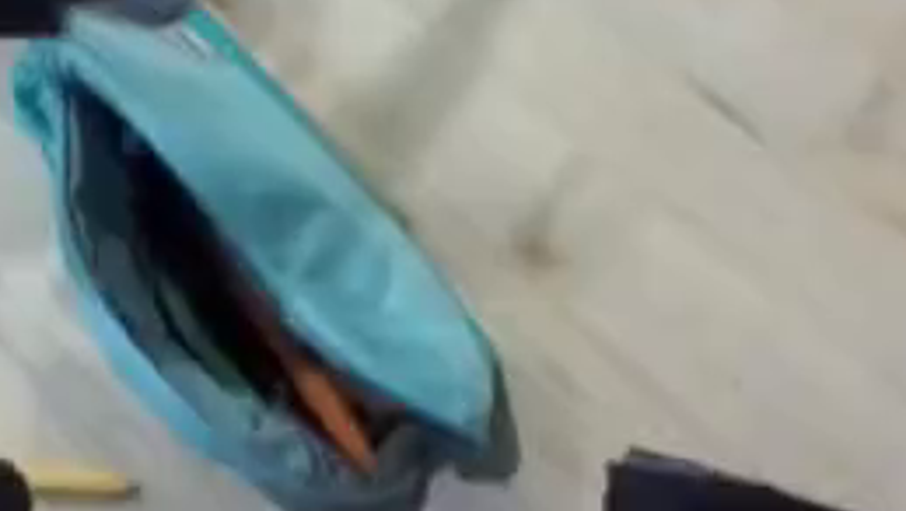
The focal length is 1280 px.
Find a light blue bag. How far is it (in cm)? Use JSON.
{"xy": [166, 124], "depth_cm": 39.7}
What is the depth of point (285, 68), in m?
0.50
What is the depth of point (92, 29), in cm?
41.6
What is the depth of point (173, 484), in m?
0.46
